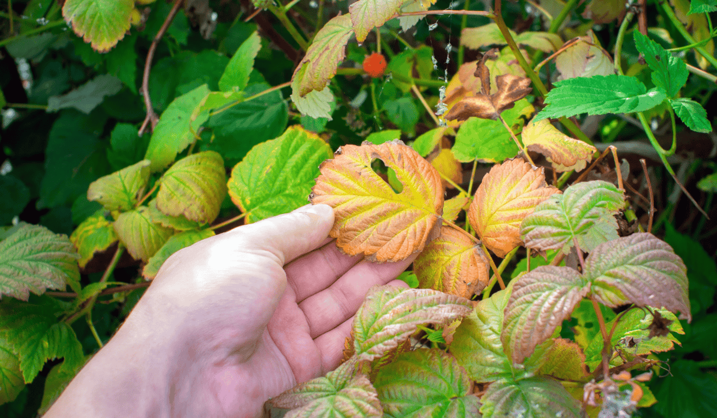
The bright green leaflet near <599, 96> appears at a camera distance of 0.329 meters.
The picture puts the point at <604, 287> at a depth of 0.280 meters.
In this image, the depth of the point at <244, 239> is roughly 0.395 meters.
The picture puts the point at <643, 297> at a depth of 0.264 meters.
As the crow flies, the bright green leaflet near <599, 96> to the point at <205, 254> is 0.310 meters.
